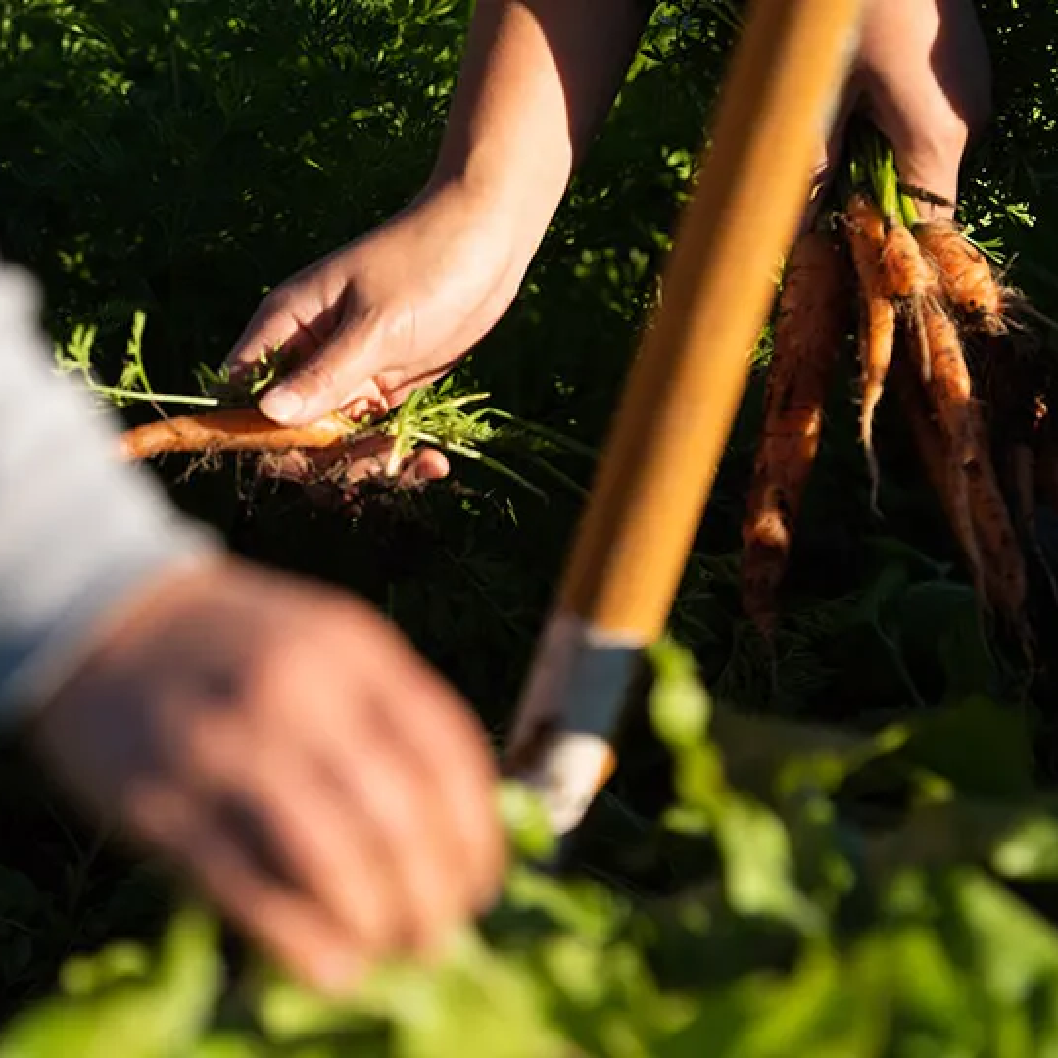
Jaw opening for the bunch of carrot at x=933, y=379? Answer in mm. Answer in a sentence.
The real-world width of the bunch of carrot at x=933, y=379 is close to 109 millimetres.
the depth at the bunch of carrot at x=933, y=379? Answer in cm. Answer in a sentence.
The camera is separated from the bunch of carrot at x=933, y=379 by 156.3 centimetres.
